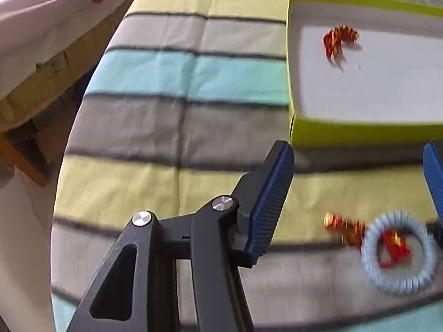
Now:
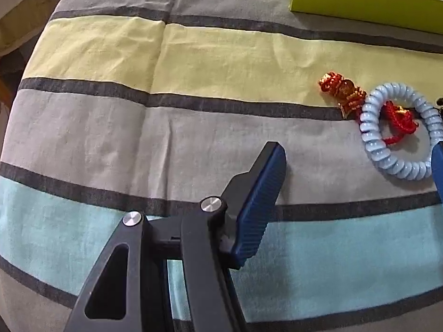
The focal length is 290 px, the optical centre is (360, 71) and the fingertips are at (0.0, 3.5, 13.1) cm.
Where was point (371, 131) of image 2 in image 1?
[371, 261]
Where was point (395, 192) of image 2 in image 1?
[394, 301]
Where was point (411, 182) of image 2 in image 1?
[408, 293]
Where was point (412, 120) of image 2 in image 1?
[406, 247]
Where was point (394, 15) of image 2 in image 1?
[389, 141]
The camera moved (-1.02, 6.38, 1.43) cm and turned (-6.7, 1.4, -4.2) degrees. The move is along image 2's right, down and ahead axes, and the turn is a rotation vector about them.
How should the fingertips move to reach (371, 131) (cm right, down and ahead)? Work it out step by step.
In image 1: (371, 261)
Lens distortion: too large to triangulate
Depth ≈ 13.7 cm
Right of the camera = (x − centre x) × depth ÷ focal length = (371 − 360) × 13.7 ÷ 290 = 0.5 cm
Down from the camera = (y − centre y) × depth ÷ focal length = (131 − 71) × 13.7 ÷ 290 = 2.8 cm
Offset = (right, down, depth) − fingertips = (0.5, 2.8, 13.7) − (0.0, 3.5, 13.1) = (0.5, -0.7, 0.6) cm
Would the fingertips close on that exact spot? maybe
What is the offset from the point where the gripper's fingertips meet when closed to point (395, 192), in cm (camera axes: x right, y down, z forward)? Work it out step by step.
In image 1: (394, 301)
Lens distortion: too large to triangulate
Depth ≈ 13.2 cm
Right of the camera ≈ 1.7 cm
Down from the camera ≈ 5.9 cm
Offset = (right, down, depth) − fingertips = (1.7, 5.9, 13.2) − (0.0, 3.5, 13.1) = (1.7, 2.4, 0.1) cm
Would the fingertips close on that exact spot? no
